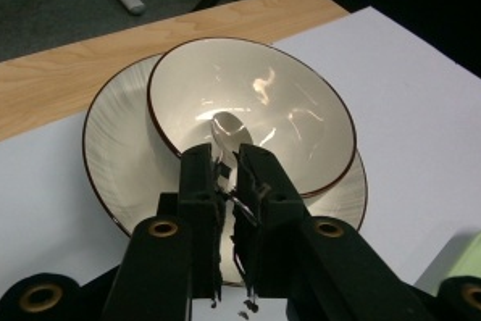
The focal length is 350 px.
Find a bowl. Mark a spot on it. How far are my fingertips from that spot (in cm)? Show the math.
Where the fingertips would meet: pixel (222, 186), depth ≈ 11.4 cm
Bowl: pixel (217, 75), depth ≈ 22.0 cm
Ahead = object depth − fingertip depth = 22.0 − 11.4 = 10.6 cm
Right of the fingertips ≈ 0.6 cm
Down from the fingertips ≈ -6.3 cm
Distance = √(ahead² + right² + down²) = √(10.6² + 0.6² + (-6.3)²) = 12.3 cm
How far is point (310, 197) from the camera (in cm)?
15.7
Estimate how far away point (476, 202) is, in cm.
28.1
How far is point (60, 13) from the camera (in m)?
1.359
